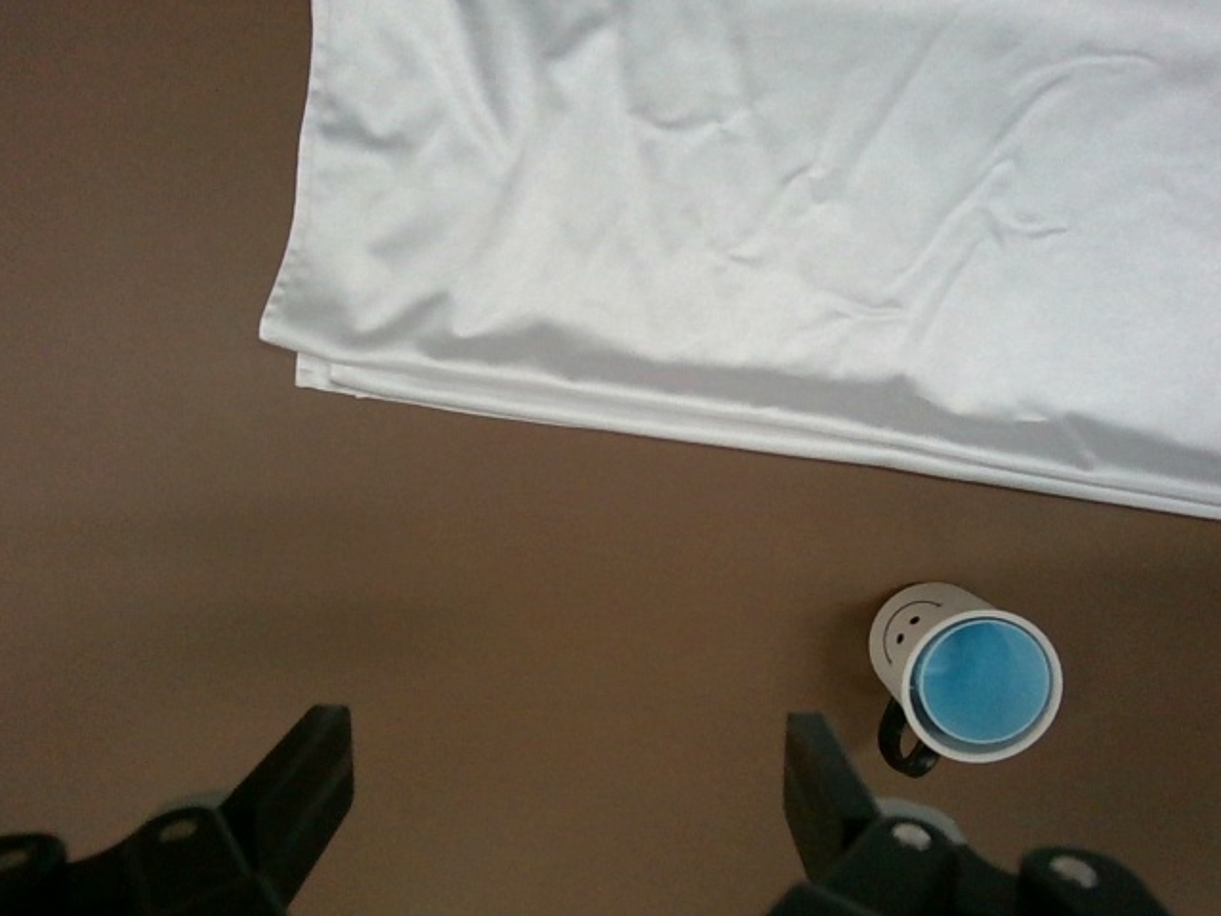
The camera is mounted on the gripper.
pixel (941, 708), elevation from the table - 3.1 inches
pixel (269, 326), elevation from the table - 0.6 inches
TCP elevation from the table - 14.2 inches
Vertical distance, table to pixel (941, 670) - 2.5 inches
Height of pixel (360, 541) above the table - 0.0 inches
